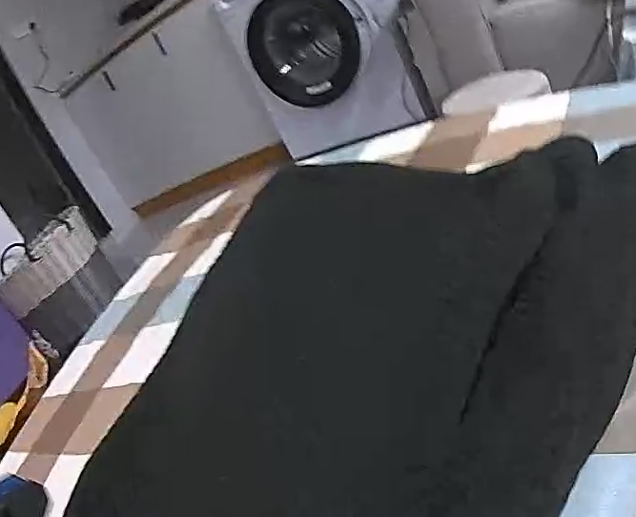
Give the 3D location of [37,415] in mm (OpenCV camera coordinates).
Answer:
(-284, 129, 517)

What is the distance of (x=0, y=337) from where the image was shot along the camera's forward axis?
170.5 centimetres

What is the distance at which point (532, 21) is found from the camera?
1.830 meters

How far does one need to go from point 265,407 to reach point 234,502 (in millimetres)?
52

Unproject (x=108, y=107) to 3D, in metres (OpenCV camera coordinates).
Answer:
(-1.284, -0.948, 3.287)

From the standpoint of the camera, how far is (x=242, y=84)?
2.871 metres

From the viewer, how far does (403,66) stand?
2.375 meters

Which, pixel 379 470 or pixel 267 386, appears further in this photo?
pixel 267 386

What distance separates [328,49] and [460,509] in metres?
2.542

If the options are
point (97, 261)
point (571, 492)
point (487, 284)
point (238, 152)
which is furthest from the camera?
point (238, 152)

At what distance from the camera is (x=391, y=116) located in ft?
8.285

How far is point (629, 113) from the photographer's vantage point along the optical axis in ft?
1.296

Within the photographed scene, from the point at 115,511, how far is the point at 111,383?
0.199m

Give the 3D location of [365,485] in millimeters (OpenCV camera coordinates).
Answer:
(16, 83, 203)

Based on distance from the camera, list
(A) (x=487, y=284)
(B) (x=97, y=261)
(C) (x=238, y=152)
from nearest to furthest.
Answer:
(A) (x=487, y=284) → (B) (x=97, y=261) → (C) (x=238, y=152)

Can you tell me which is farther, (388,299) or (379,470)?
(388,299)

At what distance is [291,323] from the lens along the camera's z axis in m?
0.316

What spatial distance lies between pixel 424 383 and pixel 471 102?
1646 millimetres

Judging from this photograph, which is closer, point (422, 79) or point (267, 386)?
point (267, 386)

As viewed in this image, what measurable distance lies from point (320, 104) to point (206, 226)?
6.554 ft

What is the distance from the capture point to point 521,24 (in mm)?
1856

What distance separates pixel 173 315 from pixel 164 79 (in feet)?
9.350

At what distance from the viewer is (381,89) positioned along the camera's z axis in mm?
2463
